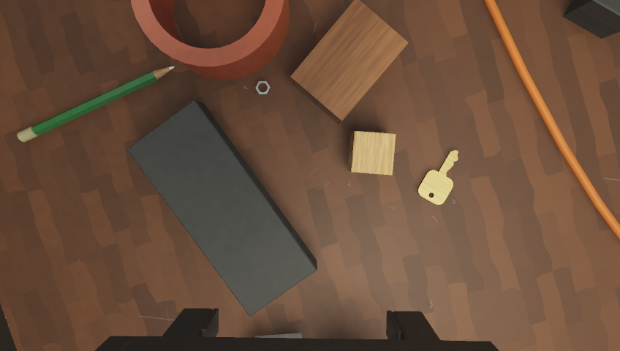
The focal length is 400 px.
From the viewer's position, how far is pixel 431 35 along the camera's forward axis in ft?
0.981

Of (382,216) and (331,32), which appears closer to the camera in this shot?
(331,32)

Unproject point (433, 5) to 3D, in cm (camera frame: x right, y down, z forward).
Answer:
(9.3, -12.7, 29.8)

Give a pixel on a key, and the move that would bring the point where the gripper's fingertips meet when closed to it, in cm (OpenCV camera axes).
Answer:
(438, 181), offset (10.0, -5.1, 14.8)

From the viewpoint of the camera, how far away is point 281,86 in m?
0.302

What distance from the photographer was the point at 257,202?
0.281 metres

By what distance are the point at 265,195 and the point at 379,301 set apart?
0.404 feet

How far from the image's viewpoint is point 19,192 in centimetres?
30.9

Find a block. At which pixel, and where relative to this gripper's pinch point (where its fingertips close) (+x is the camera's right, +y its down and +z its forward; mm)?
(371, 152), offset (46, -72, 122)

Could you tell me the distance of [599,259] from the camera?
0.308 meters

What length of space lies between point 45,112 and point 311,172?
20.8cm

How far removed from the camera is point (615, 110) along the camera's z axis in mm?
301

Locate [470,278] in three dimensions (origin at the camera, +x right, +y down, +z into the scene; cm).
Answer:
(12.5, 8.0, 31.0)

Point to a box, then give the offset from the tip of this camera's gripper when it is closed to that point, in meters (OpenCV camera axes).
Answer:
[224,207], offset (-0.058, -0.034, 0.128)

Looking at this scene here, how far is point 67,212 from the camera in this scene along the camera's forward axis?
0.309 m

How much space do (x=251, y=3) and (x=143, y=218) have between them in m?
0.183

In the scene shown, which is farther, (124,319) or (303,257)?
(124,319)

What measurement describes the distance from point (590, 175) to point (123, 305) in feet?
1.230

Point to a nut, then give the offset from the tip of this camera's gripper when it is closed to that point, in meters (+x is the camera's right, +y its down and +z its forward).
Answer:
(259, 84), offset (-0.035, -0.124, 0.145)

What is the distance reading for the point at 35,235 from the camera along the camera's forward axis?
311 millimetres

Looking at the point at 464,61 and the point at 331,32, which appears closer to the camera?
the point at 331,32

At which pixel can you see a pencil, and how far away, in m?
[92,104], 0.297 m
